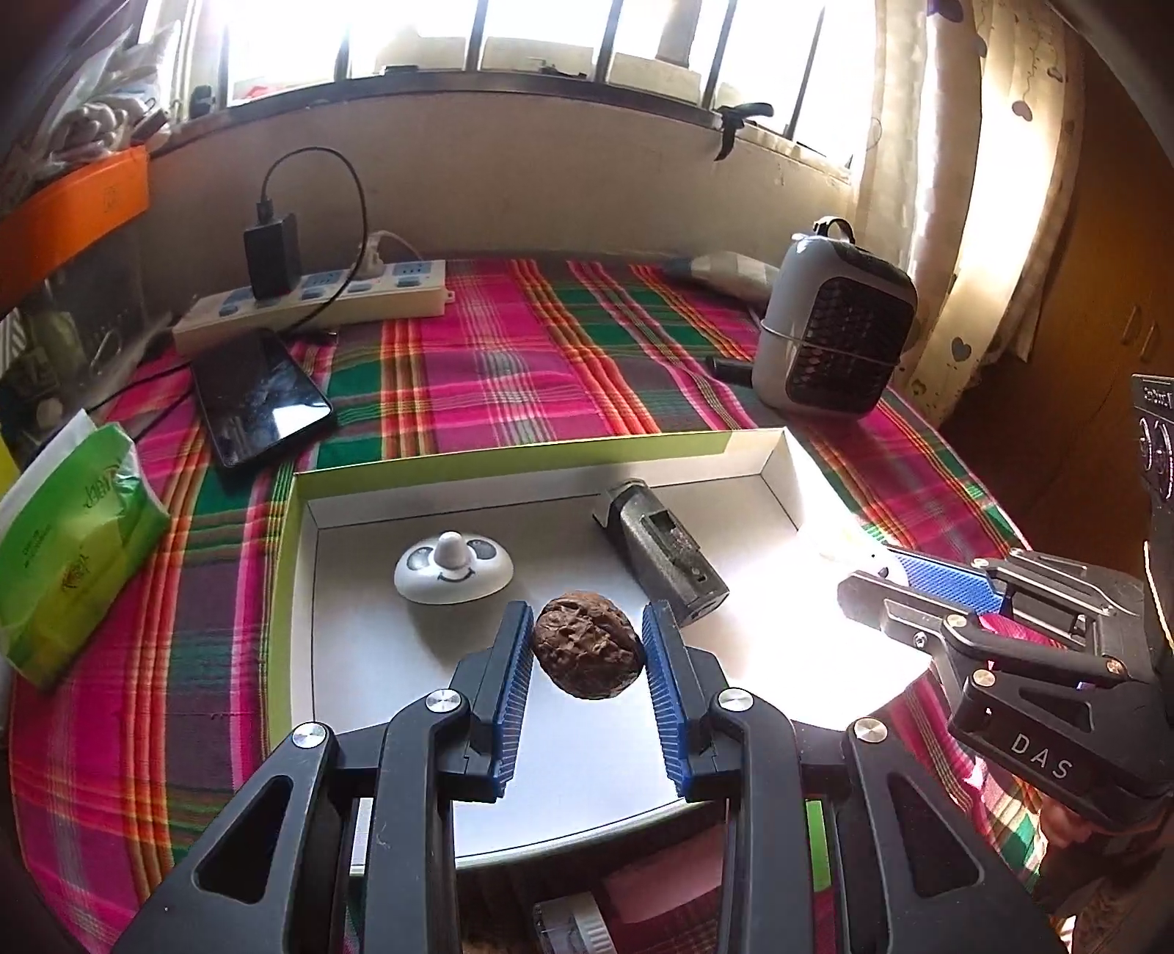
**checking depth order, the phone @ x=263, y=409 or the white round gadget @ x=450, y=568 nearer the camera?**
The white round gadget

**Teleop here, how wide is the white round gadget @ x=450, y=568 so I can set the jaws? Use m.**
~0.025m

